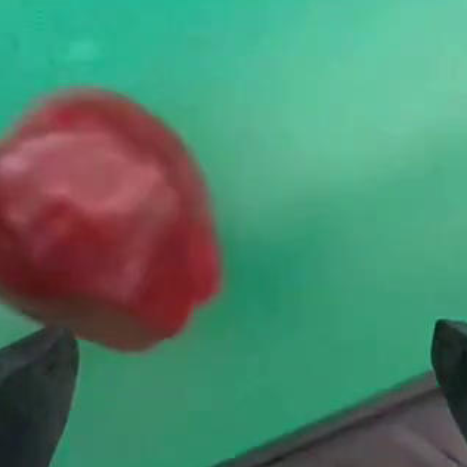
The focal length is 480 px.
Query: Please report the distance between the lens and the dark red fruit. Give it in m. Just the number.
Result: 0.123
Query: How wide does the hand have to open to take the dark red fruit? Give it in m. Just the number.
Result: 0.073
